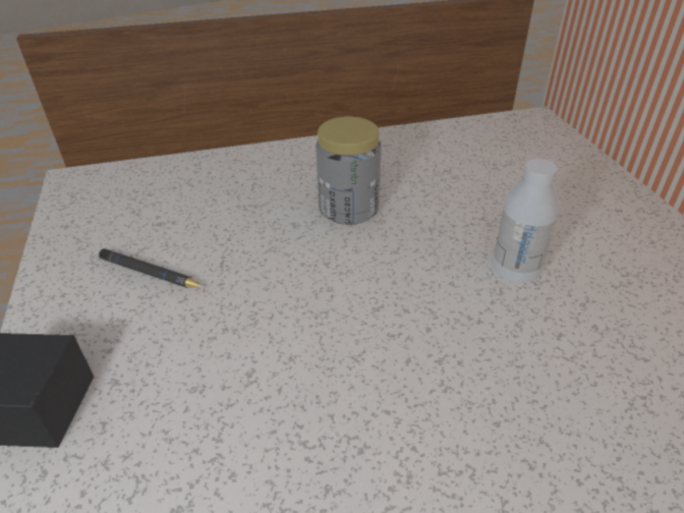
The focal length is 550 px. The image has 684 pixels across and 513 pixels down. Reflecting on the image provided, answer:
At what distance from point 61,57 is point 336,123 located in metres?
0.473

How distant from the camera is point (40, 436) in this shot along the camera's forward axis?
44.9 cm

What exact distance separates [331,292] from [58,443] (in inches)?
11.26

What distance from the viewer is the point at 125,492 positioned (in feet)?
1.411

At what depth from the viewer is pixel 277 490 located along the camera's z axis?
428mm

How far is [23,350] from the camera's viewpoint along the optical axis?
465mm

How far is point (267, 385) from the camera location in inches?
19.87

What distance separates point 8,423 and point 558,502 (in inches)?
17.05

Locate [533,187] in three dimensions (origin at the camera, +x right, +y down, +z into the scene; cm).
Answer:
(19.2, -6.9, 54.1)

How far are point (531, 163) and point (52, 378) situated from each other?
1.558ft

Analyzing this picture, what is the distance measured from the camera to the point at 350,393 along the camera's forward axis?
496mm

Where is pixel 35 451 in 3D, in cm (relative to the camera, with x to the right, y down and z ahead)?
(-25.2, 16.0, 45.8)

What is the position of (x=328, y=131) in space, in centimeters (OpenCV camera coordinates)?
(-1.5, -14.6, 64.0)

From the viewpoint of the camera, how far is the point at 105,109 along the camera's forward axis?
0.898 meters

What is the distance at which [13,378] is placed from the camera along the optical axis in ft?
1.454

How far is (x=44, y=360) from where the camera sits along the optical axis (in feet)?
1.497

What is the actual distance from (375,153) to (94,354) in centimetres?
36.6

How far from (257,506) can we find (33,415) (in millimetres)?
187
